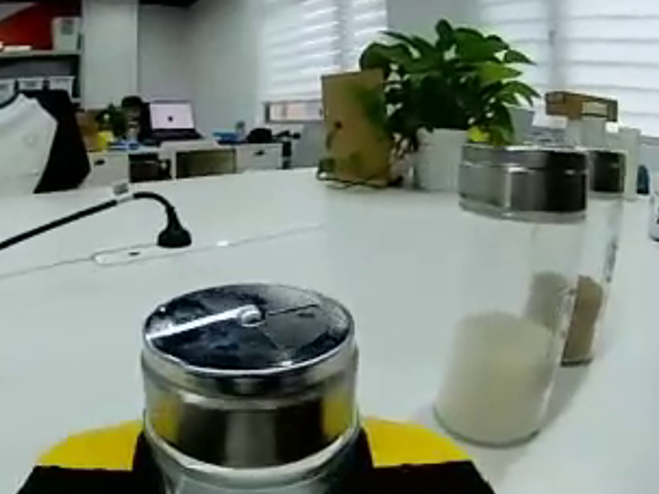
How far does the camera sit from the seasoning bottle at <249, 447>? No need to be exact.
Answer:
I'd estimate 0.07 m.
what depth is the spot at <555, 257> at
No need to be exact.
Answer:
Estimated at 0.15 m.
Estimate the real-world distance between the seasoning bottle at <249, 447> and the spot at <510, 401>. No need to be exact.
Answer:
Estimated: 0.13 m.
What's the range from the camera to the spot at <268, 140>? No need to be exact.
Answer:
Somewhere near 3.54 m.
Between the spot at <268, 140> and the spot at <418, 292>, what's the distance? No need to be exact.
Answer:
Around 3.35 m.
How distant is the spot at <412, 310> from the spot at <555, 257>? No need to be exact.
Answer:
It's about 0.18 m.
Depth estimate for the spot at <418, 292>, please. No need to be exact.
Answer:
The spot at <418, 292> sits about 0.36 m away.
